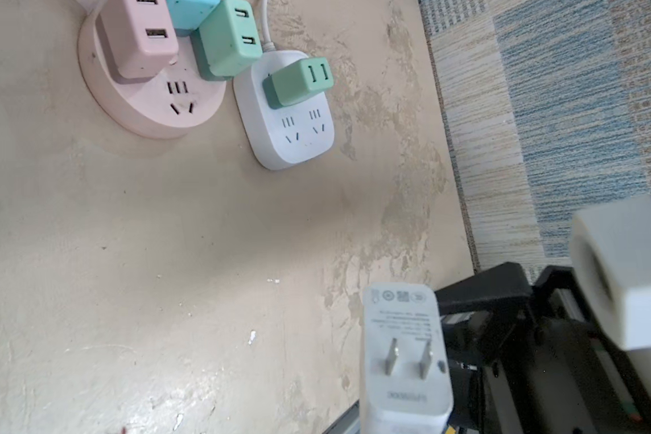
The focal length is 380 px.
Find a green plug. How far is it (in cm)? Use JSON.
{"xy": [302, 79], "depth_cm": 30.3}
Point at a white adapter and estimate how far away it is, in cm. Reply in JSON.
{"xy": [404, 364], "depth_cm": 14.9}
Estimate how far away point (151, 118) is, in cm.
25.6
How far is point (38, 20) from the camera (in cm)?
24.3
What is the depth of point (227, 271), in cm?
31.4
